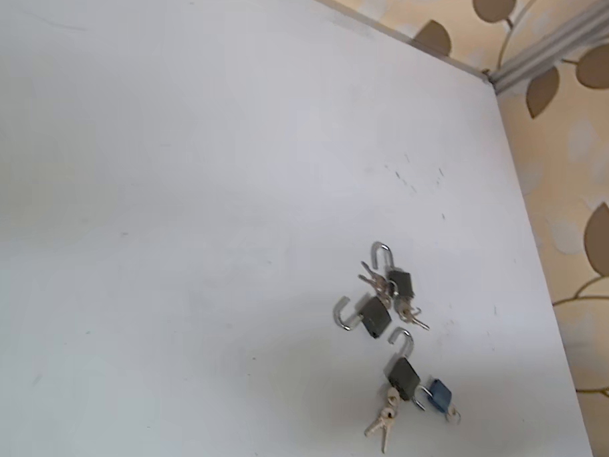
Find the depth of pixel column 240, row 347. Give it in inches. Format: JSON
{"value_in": 14.8}
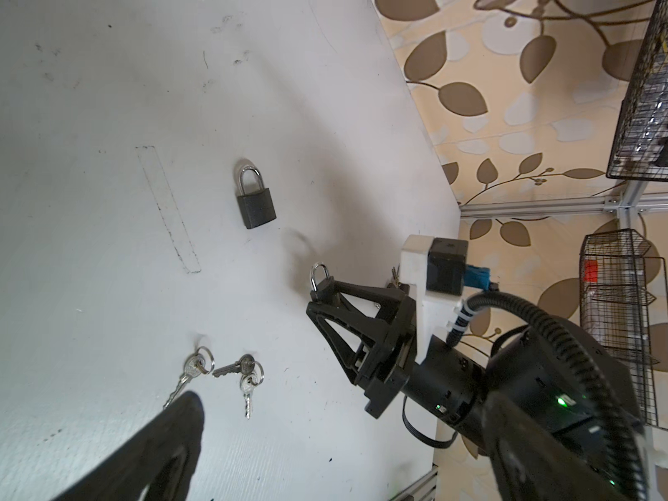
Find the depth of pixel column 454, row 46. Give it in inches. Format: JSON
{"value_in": 19.3}
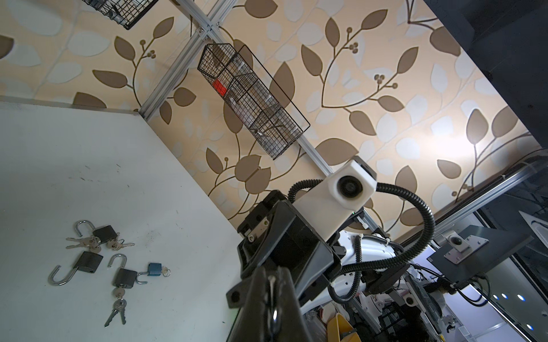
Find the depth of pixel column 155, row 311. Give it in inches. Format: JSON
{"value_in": 15.1}
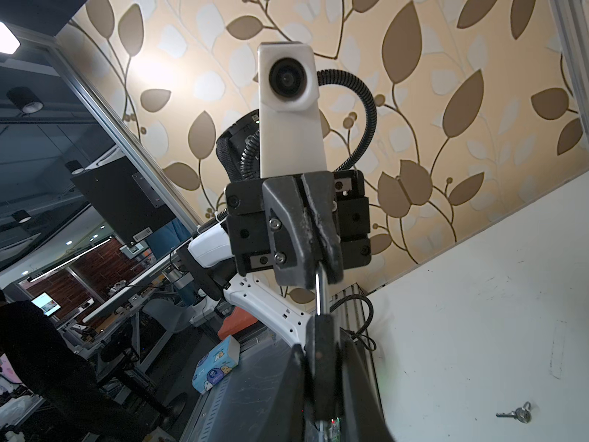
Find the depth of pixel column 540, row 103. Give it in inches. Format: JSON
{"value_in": 21.4}
